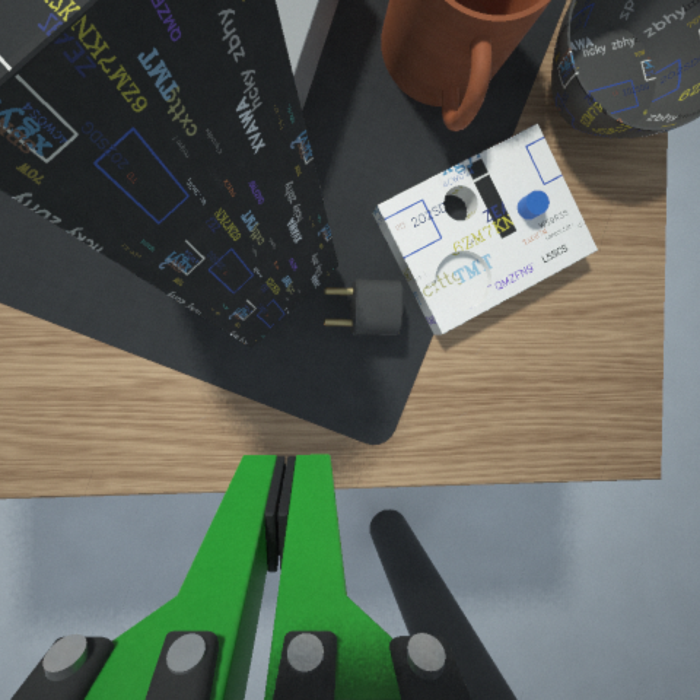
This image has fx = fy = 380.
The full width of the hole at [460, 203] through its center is 0.022 m.
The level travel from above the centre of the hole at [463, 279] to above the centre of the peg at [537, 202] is 0.062 m.
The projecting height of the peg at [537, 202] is 0.009 m.
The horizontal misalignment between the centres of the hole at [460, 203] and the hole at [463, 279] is 0.047 m.
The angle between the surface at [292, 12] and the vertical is 90 deg.
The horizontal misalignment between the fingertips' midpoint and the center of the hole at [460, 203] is 0.161 m.
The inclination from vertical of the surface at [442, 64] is 1 deg.
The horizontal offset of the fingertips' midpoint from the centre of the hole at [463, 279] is 0.130 m.
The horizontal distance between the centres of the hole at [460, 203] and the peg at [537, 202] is 0.044 m.
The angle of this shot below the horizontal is 82 deg.
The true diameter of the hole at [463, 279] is 0.036 m.
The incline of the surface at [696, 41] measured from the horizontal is 67 deg.
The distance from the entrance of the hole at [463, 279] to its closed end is 0.005 m.
